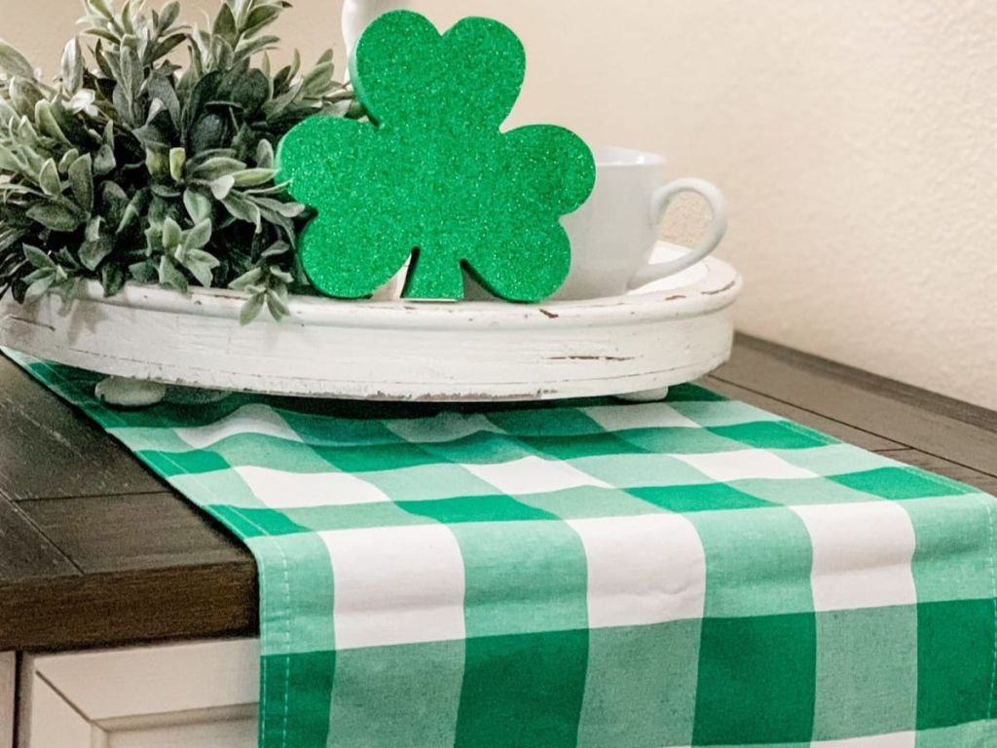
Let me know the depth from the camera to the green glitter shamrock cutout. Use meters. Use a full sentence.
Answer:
Looking through the camera, the green glitter shamrock cutout is about 1.113 m away.
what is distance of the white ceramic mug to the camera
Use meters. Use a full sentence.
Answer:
From the lens, the white ceramic mug is about 1.189 m away.
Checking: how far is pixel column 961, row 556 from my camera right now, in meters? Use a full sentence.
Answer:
The scene depth at pixel column 961, row 556 is 1.065 m.
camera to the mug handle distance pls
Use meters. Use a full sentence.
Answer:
The mug handle has a depth from the camera of 1.213 m.
